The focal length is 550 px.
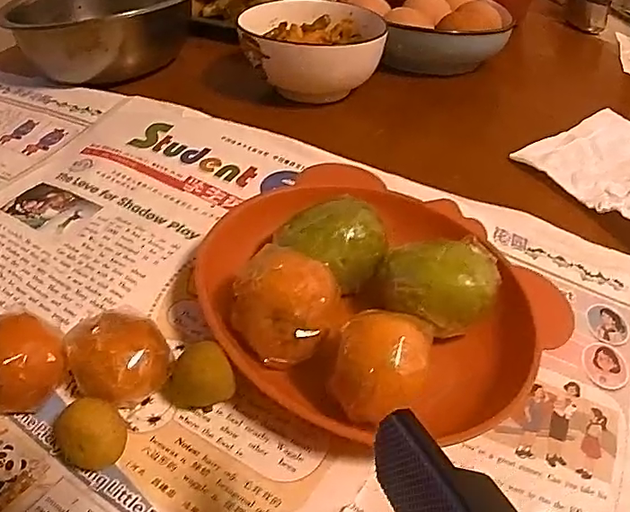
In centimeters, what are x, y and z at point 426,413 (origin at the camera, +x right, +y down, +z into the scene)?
(4.7, 6.1, 21.2)

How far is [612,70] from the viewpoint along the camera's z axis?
1.793 ft

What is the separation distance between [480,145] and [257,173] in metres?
0.170

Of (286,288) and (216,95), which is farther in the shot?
(216,95)

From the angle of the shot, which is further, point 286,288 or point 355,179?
point 355,179

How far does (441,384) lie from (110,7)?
18.91 inches

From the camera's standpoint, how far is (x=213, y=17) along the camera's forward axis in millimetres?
551

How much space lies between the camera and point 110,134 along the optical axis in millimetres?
356

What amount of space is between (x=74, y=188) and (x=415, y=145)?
230 mm

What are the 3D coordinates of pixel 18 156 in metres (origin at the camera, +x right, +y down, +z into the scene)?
(-0.207, -0.073, 0.346)

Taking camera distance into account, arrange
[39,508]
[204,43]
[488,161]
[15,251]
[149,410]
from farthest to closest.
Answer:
[204,43] > [488,161] > [15,251] > [149,410] > [39,508]

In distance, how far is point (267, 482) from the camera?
0.190 metres

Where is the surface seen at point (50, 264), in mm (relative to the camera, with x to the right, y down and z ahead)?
(-136, 4, 262)

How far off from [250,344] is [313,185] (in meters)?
0.103

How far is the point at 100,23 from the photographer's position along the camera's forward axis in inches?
14.44

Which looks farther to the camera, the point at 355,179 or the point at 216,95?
the point at 216,95

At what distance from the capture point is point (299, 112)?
40.2 centimetres

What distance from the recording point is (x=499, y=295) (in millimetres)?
247

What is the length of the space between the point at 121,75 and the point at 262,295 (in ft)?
0.990

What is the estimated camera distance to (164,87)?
0.429 metres

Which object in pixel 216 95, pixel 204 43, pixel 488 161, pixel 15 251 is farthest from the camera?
pixel 204 43

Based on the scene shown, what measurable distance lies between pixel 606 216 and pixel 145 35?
36.6cm

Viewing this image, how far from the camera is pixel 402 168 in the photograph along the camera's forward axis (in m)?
0.353
